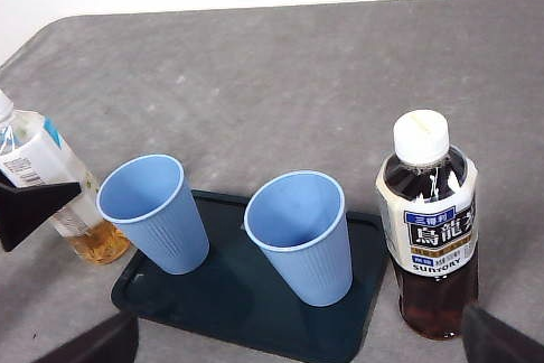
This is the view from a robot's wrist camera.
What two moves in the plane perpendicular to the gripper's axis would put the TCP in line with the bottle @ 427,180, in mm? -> right: 74; down: 24
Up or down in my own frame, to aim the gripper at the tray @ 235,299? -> down
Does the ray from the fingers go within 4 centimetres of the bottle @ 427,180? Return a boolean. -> false
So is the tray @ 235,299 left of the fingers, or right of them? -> left
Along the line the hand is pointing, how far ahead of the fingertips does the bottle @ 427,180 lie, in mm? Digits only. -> 177
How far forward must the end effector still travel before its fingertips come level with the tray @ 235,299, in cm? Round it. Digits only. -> 31
